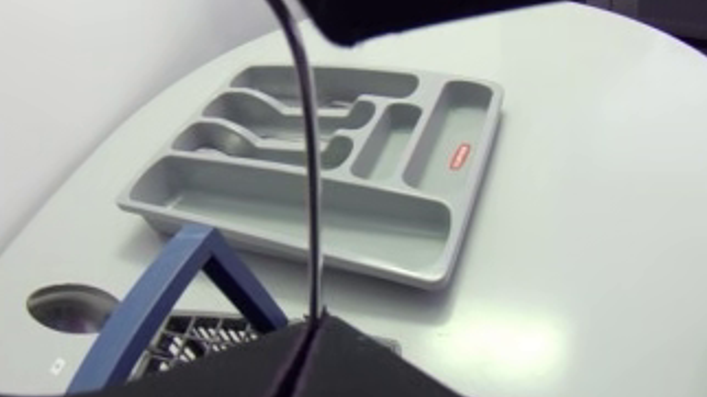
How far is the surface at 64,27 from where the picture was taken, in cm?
about 65.0 centimetres

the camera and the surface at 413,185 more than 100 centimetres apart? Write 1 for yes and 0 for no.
0

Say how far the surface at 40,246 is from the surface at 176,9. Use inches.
about 20.6 inches

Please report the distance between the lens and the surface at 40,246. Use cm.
about 57.2 centimetres

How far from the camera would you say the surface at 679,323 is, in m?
about 0.321 metres

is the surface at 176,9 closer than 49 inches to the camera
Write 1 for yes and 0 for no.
1

